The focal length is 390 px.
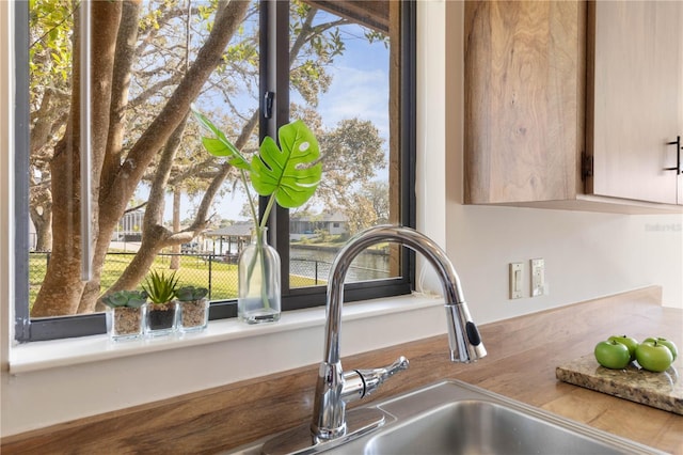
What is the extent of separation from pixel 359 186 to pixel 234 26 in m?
0.53

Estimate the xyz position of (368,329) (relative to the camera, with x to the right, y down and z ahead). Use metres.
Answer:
(0.07, 0.25, 0.94)

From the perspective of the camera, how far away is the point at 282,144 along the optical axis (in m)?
0.82

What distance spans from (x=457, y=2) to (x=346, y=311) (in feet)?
3.09

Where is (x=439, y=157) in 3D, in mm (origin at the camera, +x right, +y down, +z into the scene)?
(280, -201, 1124)

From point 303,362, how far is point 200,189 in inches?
18.2

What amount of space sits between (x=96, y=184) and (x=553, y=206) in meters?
1.26

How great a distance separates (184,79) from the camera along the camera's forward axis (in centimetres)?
90

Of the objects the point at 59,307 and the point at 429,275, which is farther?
the point at 429,275

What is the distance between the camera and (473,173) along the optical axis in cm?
113

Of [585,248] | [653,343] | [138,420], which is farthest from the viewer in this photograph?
[585,248]

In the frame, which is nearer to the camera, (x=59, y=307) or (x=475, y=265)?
(x=59, y=307)

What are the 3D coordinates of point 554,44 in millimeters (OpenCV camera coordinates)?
(511, -439, 940)

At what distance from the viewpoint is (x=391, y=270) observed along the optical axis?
120 centimetres

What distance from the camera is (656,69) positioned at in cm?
114

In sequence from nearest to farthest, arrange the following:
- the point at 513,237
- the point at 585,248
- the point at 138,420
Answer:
the point at 138,420, the point at 513,237, the point at 585,248

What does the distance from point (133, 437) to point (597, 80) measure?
1.21m

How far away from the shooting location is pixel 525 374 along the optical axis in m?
1.11

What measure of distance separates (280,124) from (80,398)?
27.4 inches

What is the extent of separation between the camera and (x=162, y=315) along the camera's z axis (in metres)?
0.72

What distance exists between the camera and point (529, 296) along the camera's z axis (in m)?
1.31

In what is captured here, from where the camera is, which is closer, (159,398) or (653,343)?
(159,398)

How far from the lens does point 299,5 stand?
1.05 meters
